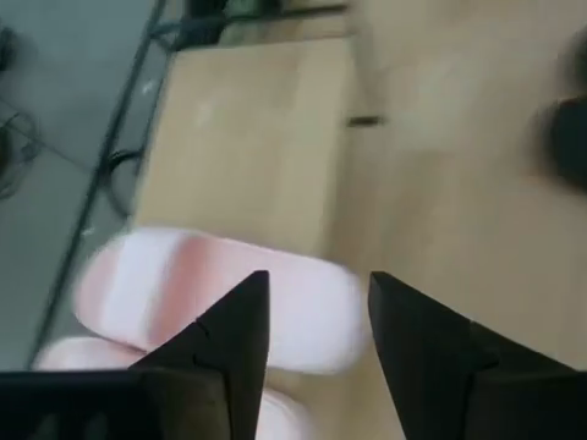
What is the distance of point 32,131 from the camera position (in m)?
2.10

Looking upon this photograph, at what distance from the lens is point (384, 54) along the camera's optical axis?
1.638 feet

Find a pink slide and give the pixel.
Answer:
[218, 293]

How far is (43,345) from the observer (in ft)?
5.45

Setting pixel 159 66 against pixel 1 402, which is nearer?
pixel 1 402

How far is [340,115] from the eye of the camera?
33.1 centimetres

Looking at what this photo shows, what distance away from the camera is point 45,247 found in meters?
1.81

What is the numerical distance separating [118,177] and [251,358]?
1634 millimetres

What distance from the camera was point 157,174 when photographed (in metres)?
0.38

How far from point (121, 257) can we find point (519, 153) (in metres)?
0.40

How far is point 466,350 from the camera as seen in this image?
6.5cm

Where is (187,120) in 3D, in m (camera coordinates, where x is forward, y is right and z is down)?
(0.386, -0.104, -0.098)

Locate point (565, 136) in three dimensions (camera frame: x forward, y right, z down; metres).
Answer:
(0.380, 0.260, -0.080)

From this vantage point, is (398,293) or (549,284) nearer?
(398,293)

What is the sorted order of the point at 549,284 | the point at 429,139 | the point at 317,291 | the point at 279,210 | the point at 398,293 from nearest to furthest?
the point at 398,293 < the point at 317,291 < the point at 279,210 < the point at 549,284 < the point at 429,139

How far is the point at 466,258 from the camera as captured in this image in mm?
408

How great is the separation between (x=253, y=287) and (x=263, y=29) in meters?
0.56

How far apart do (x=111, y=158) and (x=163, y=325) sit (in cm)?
178.8
